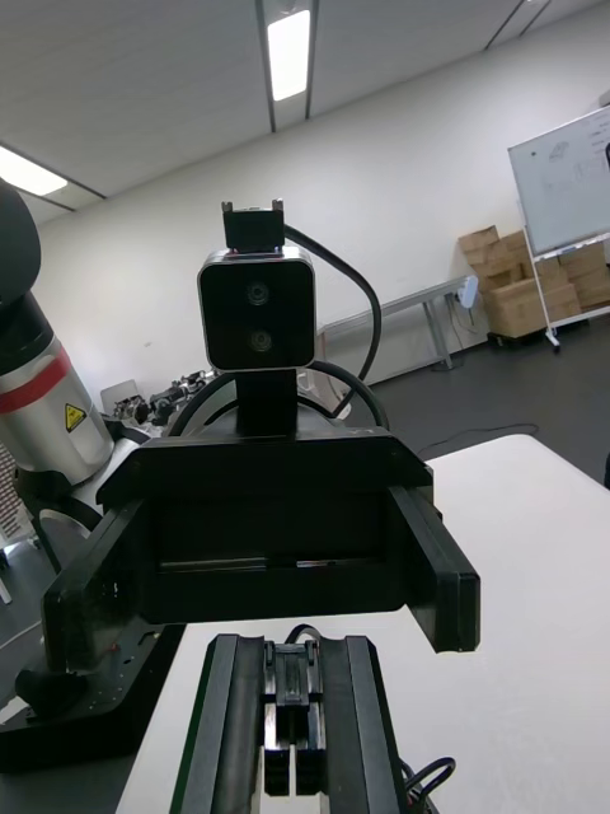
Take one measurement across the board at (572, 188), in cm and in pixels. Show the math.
Actual size ≈ 81.1 cm
Opposite edges: (558, 127), (585, 239)
Size in pixels = √((585 − 558)² + (239 − 127)²) = 115 px
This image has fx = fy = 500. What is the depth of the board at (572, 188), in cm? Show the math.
Depth = focal length × actual size / size in pixels = 500 × 81.1 / 115 = 352.6 cm
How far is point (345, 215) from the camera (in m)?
4.302
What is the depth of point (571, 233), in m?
3.651
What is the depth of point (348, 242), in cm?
434.0
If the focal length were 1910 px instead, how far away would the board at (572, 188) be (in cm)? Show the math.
Depth = focal length × actual size / size in pixels = 1910 × 81.1 / 115 = 1347.0 cm
